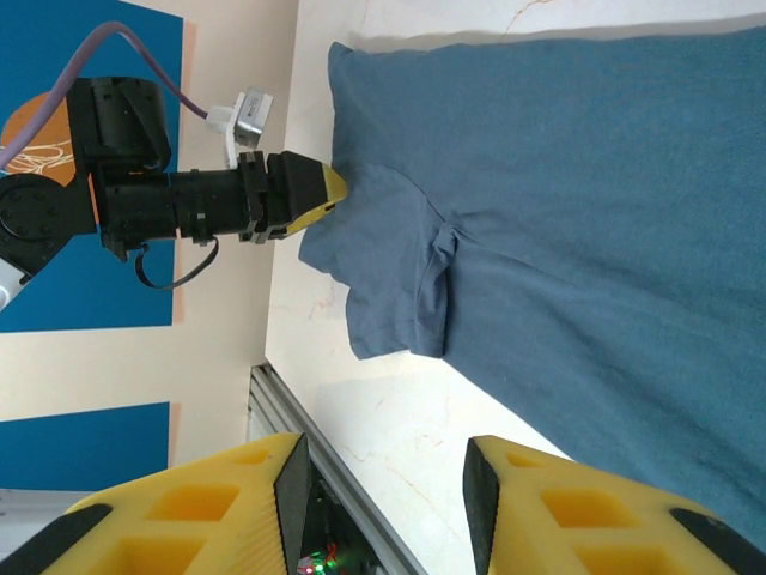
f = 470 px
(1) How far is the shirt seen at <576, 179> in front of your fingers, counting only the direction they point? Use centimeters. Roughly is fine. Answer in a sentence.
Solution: The forward distance from the fingertips along the gripper's pointing direction to the shirt seen at <576, 179> is 18 centimeters.
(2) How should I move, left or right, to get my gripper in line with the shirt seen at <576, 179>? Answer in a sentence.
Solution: The shirt seen at <576, 179> lies to the gripper's right.
